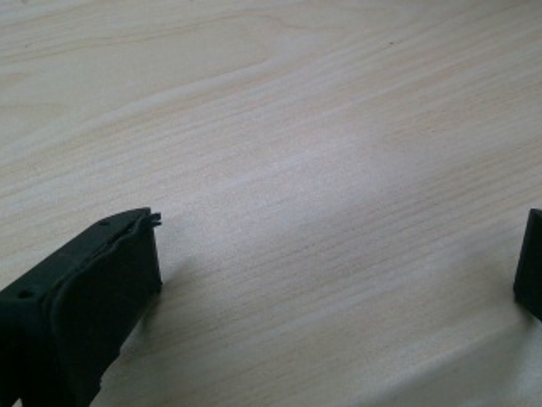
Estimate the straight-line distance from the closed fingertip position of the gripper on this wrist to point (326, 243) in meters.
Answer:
0.01

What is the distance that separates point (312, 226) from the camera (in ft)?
0.34

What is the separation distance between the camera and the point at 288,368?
0.288 ft

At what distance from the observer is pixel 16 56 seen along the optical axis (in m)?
0.14

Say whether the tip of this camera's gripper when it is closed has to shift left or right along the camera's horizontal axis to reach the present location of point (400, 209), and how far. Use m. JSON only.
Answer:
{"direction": "right", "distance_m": 0.017}

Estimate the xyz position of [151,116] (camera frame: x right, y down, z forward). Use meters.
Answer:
(-0.039, -0.029, 0.124)

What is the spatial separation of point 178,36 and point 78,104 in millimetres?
43

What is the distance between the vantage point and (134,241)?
0.256 ft

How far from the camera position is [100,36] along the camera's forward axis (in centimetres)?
14.3

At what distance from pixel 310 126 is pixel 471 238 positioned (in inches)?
2.31

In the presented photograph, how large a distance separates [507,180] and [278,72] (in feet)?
0.27

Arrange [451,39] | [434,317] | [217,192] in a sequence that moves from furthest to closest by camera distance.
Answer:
[451,39], [217,192], [434,317]

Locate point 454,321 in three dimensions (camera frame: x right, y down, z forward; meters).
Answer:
(0.046, 0.030, 0.088)

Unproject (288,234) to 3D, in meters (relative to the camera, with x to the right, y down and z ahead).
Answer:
(0.005, 0.009, 0.103)

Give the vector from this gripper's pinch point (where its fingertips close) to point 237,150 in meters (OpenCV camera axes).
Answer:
(-0.030, -0.023, 0.005)

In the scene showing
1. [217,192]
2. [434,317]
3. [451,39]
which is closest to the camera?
[434,317]

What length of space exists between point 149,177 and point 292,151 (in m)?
0.04

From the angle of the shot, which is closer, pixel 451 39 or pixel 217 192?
pixel 217 192

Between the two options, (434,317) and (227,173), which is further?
(227,173)

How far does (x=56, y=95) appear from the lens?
131mm

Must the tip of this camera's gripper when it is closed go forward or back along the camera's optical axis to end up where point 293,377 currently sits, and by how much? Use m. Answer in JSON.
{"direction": "back", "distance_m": 0.024}

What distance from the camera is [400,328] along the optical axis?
0.292 feet

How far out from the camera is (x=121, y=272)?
0.242ft

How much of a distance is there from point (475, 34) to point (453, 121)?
0.145ft

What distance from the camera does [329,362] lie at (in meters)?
0.09

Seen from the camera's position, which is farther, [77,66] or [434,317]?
[77,66]
